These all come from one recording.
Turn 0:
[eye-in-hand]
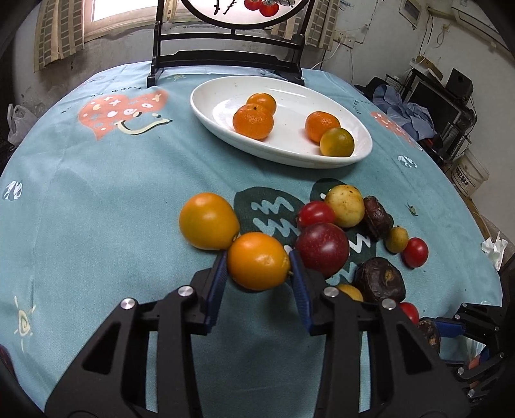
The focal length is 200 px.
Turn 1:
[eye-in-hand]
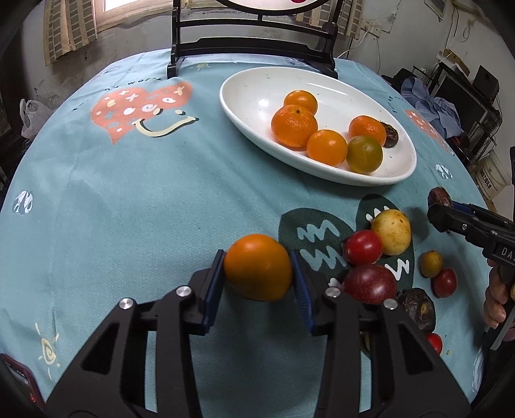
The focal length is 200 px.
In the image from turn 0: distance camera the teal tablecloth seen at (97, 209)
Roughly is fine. The teal tablecloth seen at (97, 209) sits about 5 inches away.
